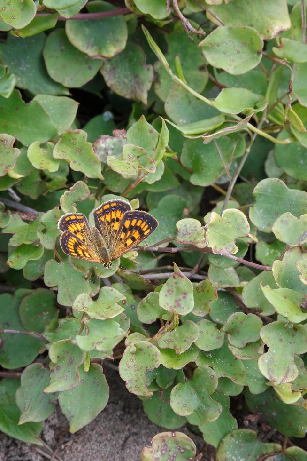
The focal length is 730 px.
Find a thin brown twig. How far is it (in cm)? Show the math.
Pixel: (90, 14)
Endpoints: (35, 16), (131, 11)
Apparent span = sqrt((131 - 35)**2 + (16 - 11)**2) = 96 px
Real span ~ 3.0 cm
Depth = focal length * real span / apparent span = 730 * 3.0 / 96 = 22.8 cm
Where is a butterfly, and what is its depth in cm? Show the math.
Pixel: (105, 232)
Endpoints: (59, 242), (157, 221)
Apparent span = sqrt((157 - 59)**2 + (242 - 221)**2) = 100 px
Real span ~ 2.7 cm
Depth = focal length * real span / apparent span = 730 * 2.7 / 100 = 19.7 cm
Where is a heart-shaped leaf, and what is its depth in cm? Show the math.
Pixel: (177, 293)
Endpoints: (174, 263), (178, 313)
Apparent span = sqrt((178 - 174)**2 + (313 - 263)**2) = 50 px
Real span ~ 1.3 cm
Depth = focal length * real span / apparent span = 730 * 1.3 / 50 = 19.0 cm
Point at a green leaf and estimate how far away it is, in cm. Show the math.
Pixel: (186, 62)
Endpoints: (164, 100), (180, 22)
Apparent span = sqrt((180 - 164)**2 + (100 - 22)**2) = 80 px
Real span ~ 2.6 cm
Depth = focal length * real span / apparent span = 730 * 2.6 / 80 = 23.7 cm
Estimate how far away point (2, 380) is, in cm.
21.5
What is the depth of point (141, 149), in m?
0.20
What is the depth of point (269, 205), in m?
0.22
